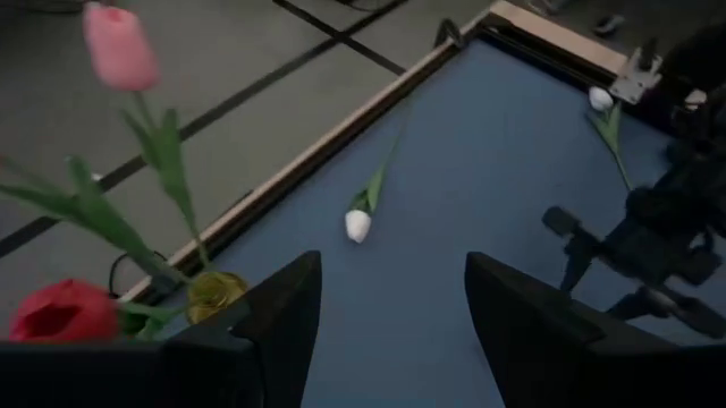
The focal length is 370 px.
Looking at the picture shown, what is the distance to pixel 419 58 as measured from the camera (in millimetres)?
2139

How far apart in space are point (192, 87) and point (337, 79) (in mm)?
742

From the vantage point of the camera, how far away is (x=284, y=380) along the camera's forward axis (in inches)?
2.84

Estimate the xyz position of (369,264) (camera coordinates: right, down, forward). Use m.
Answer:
(0.005, 0.075, 0.484)

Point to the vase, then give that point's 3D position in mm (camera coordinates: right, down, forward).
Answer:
[214,297], at (-135, 81, 328)

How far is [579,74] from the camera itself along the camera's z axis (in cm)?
72.8

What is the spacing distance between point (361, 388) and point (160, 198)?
54.79 inches

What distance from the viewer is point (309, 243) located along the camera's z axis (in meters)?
0.49

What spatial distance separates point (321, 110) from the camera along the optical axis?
1.84m

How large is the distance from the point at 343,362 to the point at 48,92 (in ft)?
7.00

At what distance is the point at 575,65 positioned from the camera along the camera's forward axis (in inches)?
29.36

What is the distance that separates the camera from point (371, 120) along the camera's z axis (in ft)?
2.04

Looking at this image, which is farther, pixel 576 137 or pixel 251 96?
pixel 251 96

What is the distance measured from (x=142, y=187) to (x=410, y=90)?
1319 millimetres

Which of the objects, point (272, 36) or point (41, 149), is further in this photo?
point (272, 36)

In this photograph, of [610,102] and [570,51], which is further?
[570,51]

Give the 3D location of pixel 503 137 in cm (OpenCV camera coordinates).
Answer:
(23.7, -12.0, 63.1)

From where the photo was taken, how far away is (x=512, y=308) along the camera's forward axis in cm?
7.9
